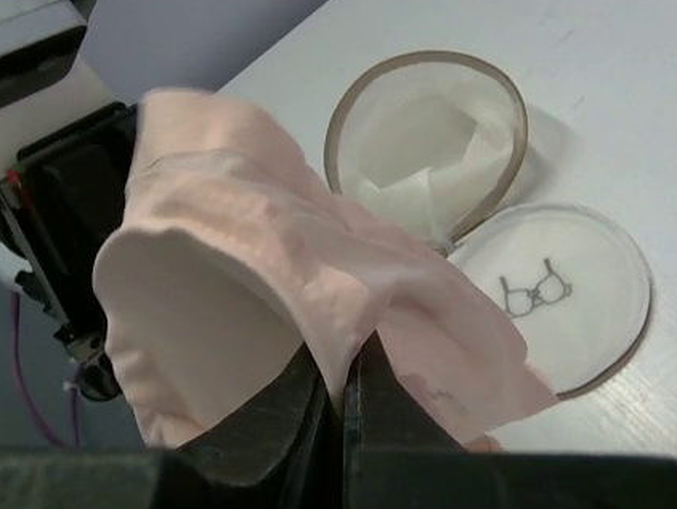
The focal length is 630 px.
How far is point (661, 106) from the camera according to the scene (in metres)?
0.509

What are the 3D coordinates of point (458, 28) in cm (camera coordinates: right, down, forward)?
(12.7, -24.0, 66.3)

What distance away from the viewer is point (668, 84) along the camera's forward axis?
51.7cm

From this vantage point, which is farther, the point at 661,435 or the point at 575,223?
the point at 575,223

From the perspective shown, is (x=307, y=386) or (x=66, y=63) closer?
(x=307, y=386)

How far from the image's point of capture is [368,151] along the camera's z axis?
54.8 cm

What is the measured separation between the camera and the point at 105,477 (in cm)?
3.3

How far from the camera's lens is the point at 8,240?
0.296 meters

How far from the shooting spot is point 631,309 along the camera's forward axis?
0.442m

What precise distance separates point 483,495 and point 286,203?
0.363ft

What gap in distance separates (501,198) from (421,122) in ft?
0.321

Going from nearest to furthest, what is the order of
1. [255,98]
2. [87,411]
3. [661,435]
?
[661,435] < [87,411] < [255,98]

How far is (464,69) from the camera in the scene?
1.653ft

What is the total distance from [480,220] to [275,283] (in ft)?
1.406

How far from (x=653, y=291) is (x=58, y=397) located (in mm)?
578

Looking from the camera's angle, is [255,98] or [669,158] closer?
[669,158]

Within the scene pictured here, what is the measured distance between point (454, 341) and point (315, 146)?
0.524 metres

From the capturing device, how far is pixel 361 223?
6.21 inches

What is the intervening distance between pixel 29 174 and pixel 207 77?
2.068 ft

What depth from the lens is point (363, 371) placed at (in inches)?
4.23

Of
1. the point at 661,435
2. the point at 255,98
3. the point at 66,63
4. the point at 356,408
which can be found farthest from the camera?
the point at 255,98

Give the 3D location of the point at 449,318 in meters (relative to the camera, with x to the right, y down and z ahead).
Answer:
(0.030, 0.017, 0.168)

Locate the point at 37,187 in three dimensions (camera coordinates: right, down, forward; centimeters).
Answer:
(-11.1, -2.5, 23.6)
